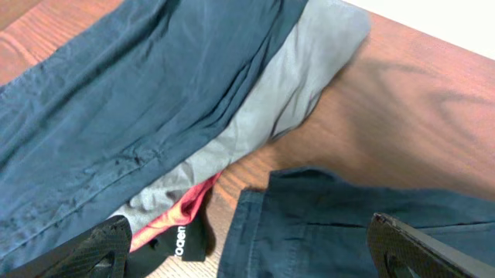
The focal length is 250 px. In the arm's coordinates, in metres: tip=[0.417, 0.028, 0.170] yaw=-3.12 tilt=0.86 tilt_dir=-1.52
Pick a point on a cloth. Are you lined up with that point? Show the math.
Cloth: pixel (296, 236)
Going straight down, the gripper lands at: (253, 239)
Offset right in the picture ≈ 0.042 m
Offset up in the picture ≈ 0.004 m
Picture right, in the arm's axes = (cos(yaw), sin(yaw)) = (cos(-3.12), sin(-3.12)) = (-1.000, -0.022)
Picture up, in the arm's axes = (-sin(yaw), cos(yaw)) = (0.022, -1.000)
Move = offset right × picture right + offset up × picture up = 0.042 × (-1.000, -0.022) + 0.004 × (0.022, -1.000) = (-0.042, -0.005) m
Goal = tip + move = (0.417, 0.028) + (-0.042, -0.005) = (0.375, 0.023) m
Length of the move = √((-0.042)² + (-0.005)²) = 0.042 m
Lined up (within 0.02 m)? 0.042 ≥ 0.02, so no
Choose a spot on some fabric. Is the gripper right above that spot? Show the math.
Fabric: pixel (131, 97)
Going straight down, the gripper lands at: (253, 239)
Offset right in the picture ≈ -0.140 m
Offset up in the picture ≈ 0.149 m
Picture right, in the arm's axes = (cos(yaw), sin(yaw)) = (cos(-3.12), sin(-3.12)) = (-1.000, -0.022)
Picture up, in the arm's axes = (-sin(yaw), cos(yaw)) = (0.022, -1.000)
Move = offset right × picture right + offset up × picture up = -0.140 × (-1.000, -0.022) + 0.149 × (0.022, -1.000) = (0.143, -0.146) m
Goal = tip + move = (0.417, 0.028) + (0.143, -0.146) = (0.560, -0.118) m
Length of the move = √(0.143² + (-0.146)²) = 0.204 m
Lined up (within 0.02 m)? 0.204 ≥ 0.02, so no
